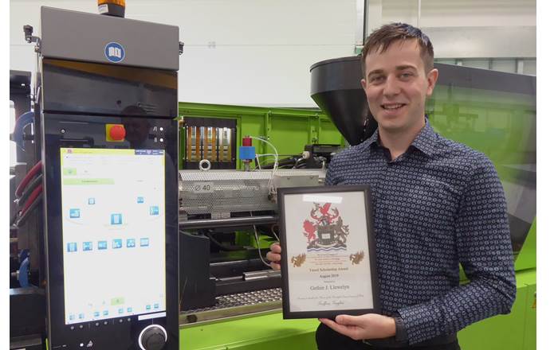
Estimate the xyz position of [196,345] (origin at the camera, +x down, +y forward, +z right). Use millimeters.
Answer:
(518, 1139, -250)

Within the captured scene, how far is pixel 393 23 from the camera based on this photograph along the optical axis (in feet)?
3.39

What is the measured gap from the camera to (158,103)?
946 millimetres

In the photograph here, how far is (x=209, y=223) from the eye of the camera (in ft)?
4.50

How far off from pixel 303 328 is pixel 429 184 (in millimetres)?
657

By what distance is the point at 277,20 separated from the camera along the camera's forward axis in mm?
4398

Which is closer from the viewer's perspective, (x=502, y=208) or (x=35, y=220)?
(x=502, y=208)

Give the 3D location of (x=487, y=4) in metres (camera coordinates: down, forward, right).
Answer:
(-2.06, 4.53, 2.51)

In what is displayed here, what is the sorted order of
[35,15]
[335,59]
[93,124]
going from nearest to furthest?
[93,124] → [335,59] → [35,15]

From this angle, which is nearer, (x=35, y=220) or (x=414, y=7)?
(x=35, y=220)

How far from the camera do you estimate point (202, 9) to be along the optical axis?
428cm

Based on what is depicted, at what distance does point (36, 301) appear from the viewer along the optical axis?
3.31 feet

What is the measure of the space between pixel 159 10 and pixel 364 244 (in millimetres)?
4151

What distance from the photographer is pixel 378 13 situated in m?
3.97

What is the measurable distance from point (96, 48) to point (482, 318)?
110cm

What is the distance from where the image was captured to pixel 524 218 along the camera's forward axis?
1813 millimetres

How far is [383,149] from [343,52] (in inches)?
146

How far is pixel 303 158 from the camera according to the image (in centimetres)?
218

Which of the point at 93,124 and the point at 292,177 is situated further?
the point at 292,177

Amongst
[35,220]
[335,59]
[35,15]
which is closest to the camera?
[35,220]

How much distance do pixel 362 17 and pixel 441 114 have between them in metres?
3.16

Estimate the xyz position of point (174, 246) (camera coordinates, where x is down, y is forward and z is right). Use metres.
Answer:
(0.18, 0.97, -0.27)

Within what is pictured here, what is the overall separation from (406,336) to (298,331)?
459mm
